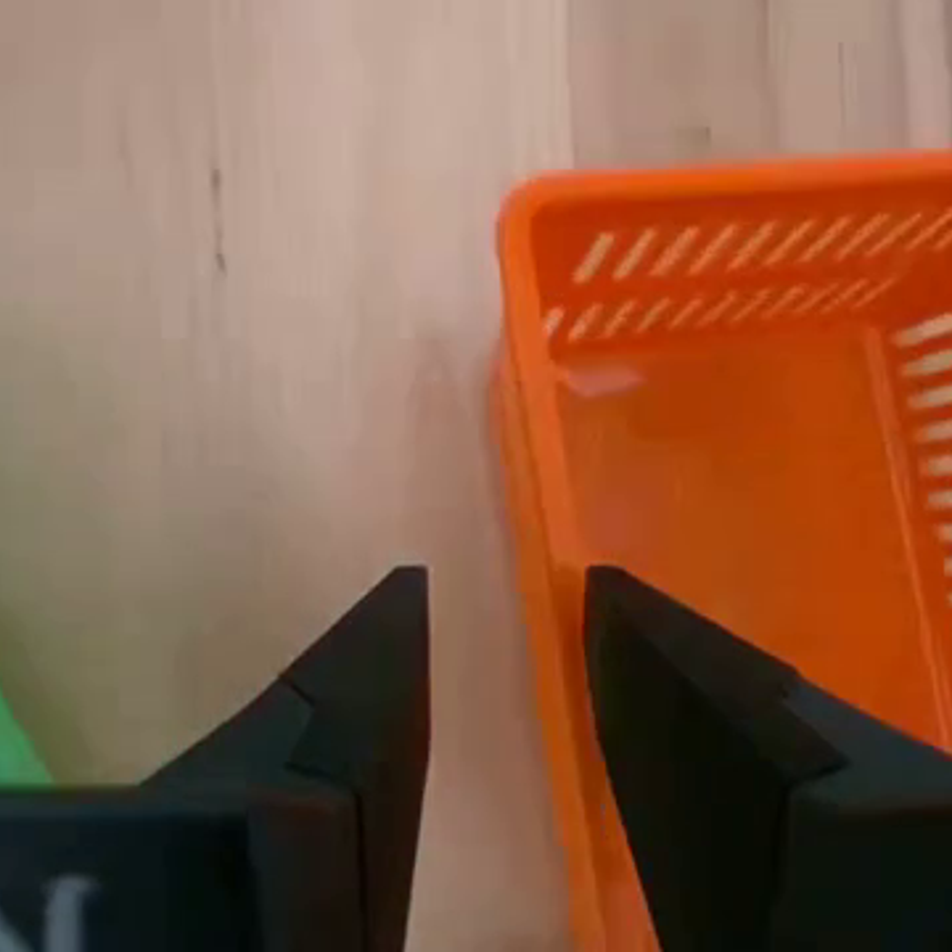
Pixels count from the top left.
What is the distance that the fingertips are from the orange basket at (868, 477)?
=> 12.1 centimeters from the fingertips.
